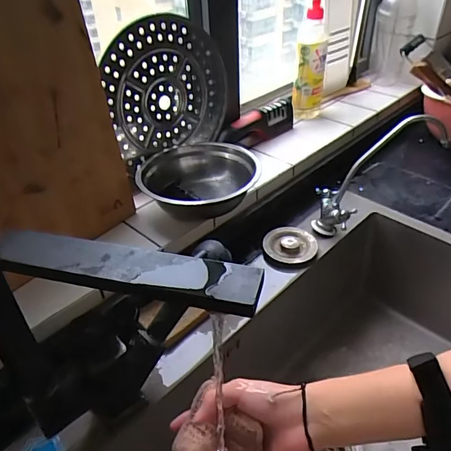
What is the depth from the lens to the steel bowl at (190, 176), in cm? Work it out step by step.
Edge pixels: (135, 184), (260, 168)
True size across the view ≈ 19.5 cm
Apparent size = √((260 − 135)² + (184 − 168)²) = 126 px
Focal length ≈ 430 px
Distance from the camera = focal length × true size / apparent size = 430 × 19.5 / 126 = 66.5 cm
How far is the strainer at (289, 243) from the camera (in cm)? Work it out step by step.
Edge pixels: (262, 246), (318, 246)
True size across the view ≈ 9.1 cm
Apparent size = 318 − 262 = 56 px
Distance from the camera = focal length × true size / apparent size = 430 × 9.1 / 56 = 69.9 cm
